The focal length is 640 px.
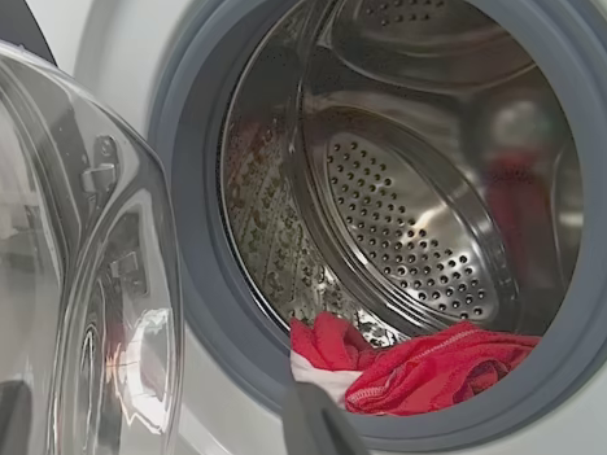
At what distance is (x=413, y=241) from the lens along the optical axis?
0.831 m

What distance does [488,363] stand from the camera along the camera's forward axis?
45.8cm

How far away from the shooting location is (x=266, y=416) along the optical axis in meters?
0.513

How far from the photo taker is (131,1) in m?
0.478

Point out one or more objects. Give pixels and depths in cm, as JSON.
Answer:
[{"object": "steel drum", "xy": [410, 182], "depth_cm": 81.6}]

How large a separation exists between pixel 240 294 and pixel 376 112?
1.099 ft

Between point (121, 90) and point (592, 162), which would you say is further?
point (121, 90)

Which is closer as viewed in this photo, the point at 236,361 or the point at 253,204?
the point at 236,361

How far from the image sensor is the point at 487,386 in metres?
0.447

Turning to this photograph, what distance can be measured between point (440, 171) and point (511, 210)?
8.7 centimetres

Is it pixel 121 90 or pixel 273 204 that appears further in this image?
pixel 273 204

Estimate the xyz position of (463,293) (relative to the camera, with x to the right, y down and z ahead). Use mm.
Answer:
(179, 80, 807)

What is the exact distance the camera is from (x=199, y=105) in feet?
1.654

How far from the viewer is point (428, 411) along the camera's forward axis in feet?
1.440

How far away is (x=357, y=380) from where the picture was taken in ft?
1.614

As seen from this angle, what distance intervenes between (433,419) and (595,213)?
157mm

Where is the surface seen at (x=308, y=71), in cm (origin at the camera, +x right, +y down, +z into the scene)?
(-0.2, -18.4, 83.7)

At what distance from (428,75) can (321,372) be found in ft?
1.297
